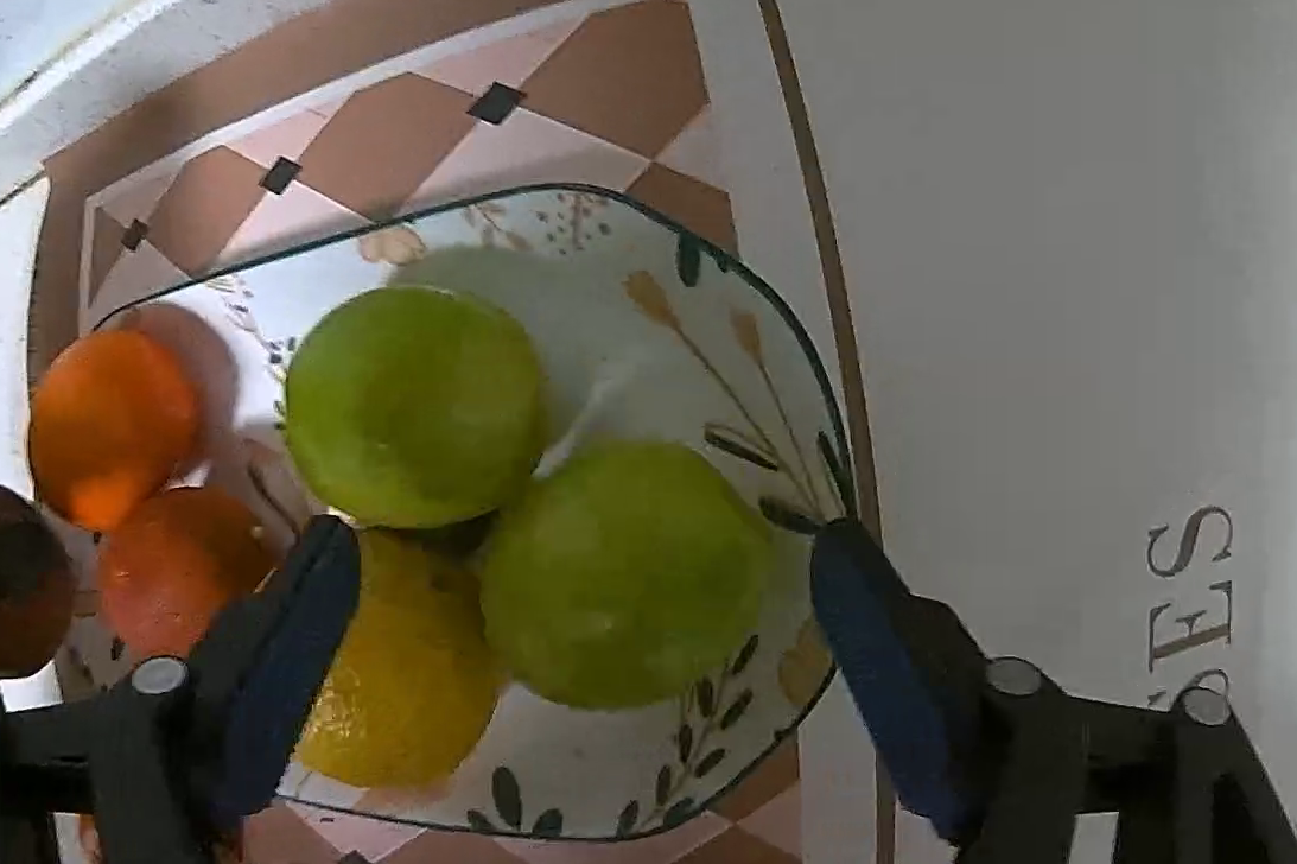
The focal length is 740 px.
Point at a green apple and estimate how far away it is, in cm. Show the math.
Location: (417, 407)
Edge pixels: (414, 286), (414, 527)
Apparent span = 527 - 286 = 241 px
Physical span ≈ 5.1 cm
Depth = focal length × physical span / apparent span = 740 × 5.1 / 241 = 15.7 cm
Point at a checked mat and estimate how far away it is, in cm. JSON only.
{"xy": [399, 122], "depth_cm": 22.1}
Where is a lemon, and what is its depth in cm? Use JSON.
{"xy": [399, 692], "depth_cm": 13.2}
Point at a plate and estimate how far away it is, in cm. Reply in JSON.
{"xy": [695, 265], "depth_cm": 15.7}
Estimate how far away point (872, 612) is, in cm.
8.5
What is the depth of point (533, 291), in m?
0.182
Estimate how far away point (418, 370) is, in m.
0.144
